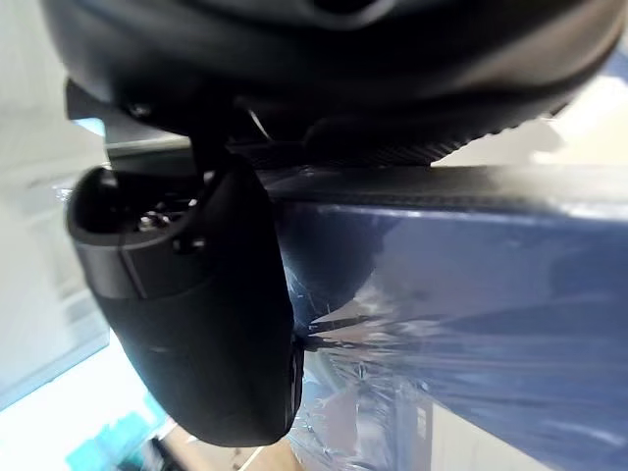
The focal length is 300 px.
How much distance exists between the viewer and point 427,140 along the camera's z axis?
6.5cm

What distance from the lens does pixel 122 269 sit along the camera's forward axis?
50 millimetres

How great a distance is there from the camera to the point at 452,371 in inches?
3.36

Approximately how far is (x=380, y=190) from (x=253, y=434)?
0.235 ft

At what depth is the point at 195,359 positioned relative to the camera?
62 millimetres

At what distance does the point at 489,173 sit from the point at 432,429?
9.0 centimetres

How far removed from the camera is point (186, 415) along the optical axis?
0.07 m

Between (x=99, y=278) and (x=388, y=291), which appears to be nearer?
(x=99, y=278)

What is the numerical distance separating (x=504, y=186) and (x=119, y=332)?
3.39 inches

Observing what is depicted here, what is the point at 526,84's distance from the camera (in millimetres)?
50

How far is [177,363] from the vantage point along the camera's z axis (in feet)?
0.20

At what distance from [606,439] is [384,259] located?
7.6 centimetres

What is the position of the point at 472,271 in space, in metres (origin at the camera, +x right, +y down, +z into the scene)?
(0.035, 0.007, 0.068)

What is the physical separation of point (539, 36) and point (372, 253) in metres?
0.05

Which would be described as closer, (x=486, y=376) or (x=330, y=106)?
(x=330, y=106)

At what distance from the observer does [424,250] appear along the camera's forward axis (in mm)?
71

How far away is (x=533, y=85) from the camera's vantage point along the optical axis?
0.165 feet

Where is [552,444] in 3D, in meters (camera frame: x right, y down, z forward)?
(0.067, 0.060, 0.084)

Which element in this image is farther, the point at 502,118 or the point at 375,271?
the point at 375,271

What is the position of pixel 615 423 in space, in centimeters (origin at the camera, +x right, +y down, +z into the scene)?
(7.5, 4.7, 7.2)

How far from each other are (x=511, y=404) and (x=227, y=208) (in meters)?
0.09
